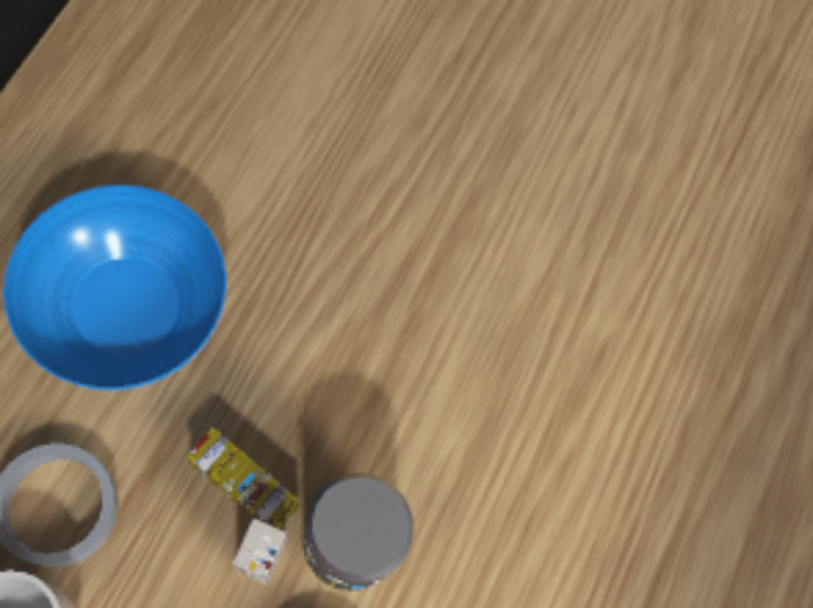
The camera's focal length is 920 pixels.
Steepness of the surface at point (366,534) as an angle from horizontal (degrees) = 0
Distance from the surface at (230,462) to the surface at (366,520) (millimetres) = 131
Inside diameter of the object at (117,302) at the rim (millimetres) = 170
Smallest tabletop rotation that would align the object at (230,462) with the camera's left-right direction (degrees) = 38
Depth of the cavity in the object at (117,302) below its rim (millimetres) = 49
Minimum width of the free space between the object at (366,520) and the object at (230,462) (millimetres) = 12
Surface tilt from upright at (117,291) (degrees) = 90
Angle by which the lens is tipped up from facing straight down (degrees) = 22
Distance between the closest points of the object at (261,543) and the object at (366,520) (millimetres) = 14
